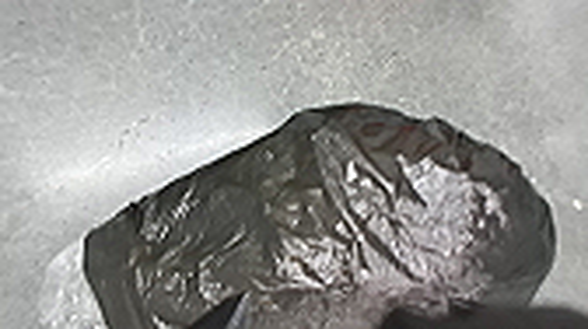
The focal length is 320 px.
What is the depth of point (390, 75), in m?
0.528
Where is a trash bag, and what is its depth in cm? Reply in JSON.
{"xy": [365, 215], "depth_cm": 18.5}
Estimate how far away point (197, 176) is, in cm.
22.2
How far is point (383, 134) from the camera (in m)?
0.215
